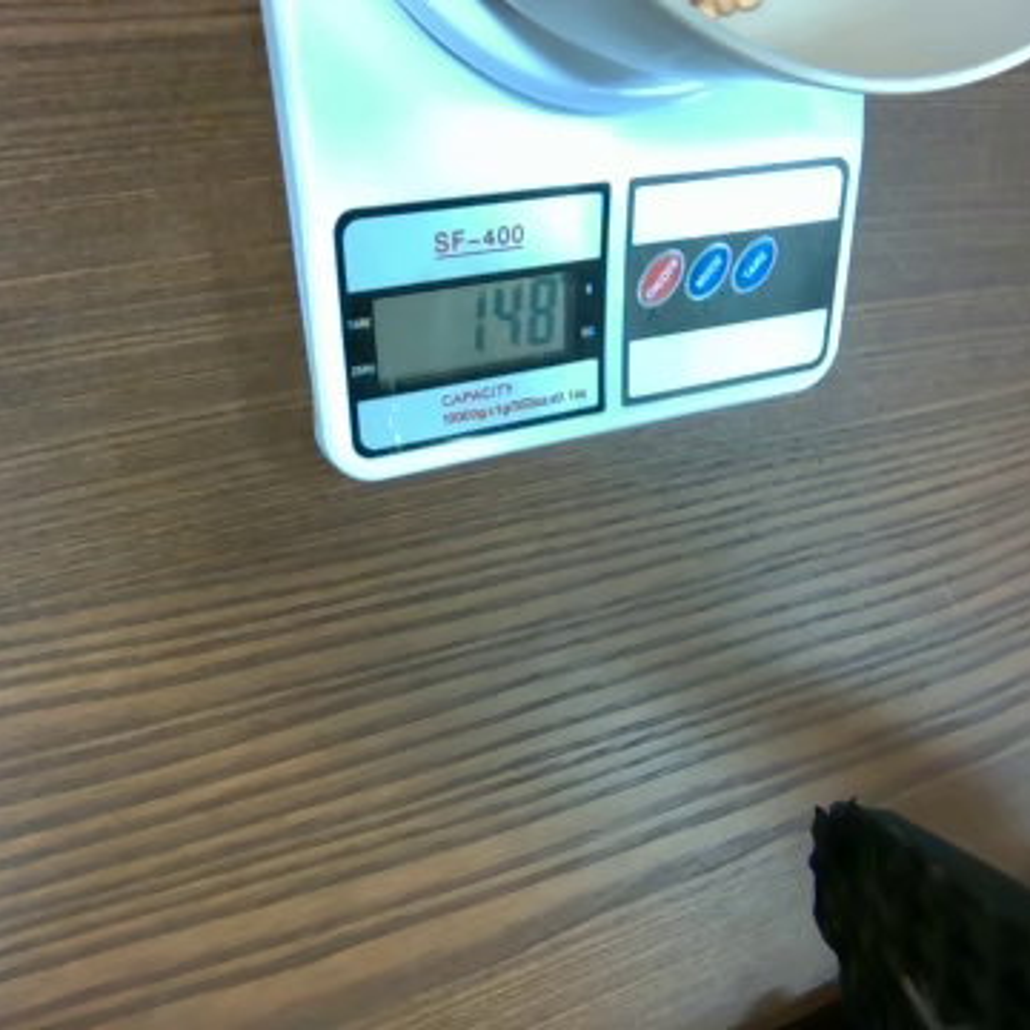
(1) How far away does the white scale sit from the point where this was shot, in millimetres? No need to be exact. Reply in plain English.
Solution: The white scale sits 213 mm from the camera.
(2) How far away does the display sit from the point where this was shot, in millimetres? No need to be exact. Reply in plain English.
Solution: The display sits 212 mm from the camera.
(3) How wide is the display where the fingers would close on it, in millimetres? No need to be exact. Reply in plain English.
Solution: The real width of the display is roughly 18 mm.
